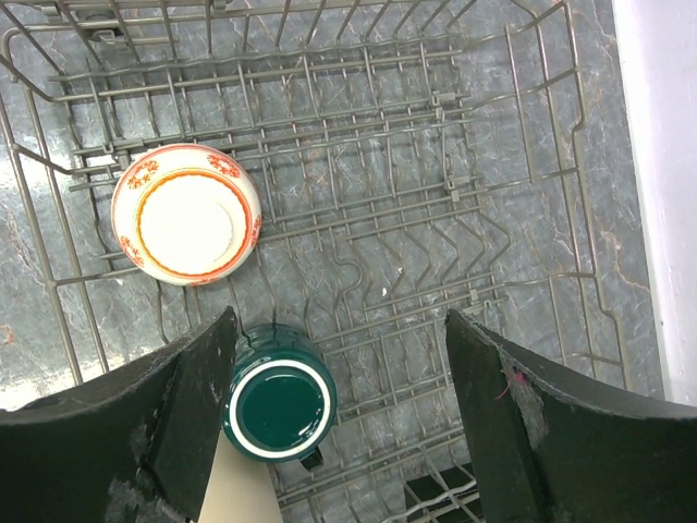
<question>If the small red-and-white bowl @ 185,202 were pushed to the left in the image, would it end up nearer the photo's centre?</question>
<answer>No</answer>
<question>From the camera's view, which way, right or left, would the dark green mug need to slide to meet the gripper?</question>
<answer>Right</answer>
